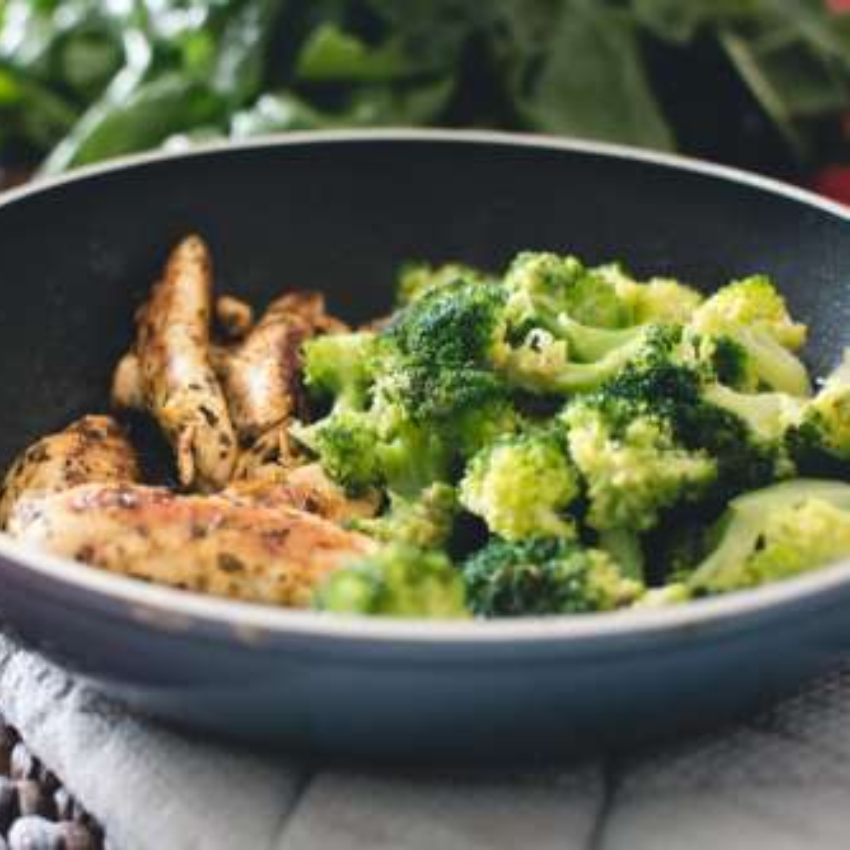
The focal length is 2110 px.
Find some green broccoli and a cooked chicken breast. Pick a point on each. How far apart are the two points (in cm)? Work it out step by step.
Green broccoli: at (670, 438), depth ≈ 56.3 cm
Cooked chicken breast: at (189, 540), depth ≈ 52.2 cm
Difference in the image plane ≈ 13.1 cm
Depth difference = 56.3 - 52.2 = 4.1 cm
Straight-line distance = √(difference in the image plane² + depth difference²) = √(13.1² + 4.1²) = 13.7 cm
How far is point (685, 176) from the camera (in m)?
0.690
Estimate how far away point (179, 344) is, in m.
0.663
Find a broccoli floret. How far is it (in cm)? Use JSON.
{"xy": [411, 390], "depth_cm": 59.8}
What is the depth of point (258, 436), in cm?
64.4
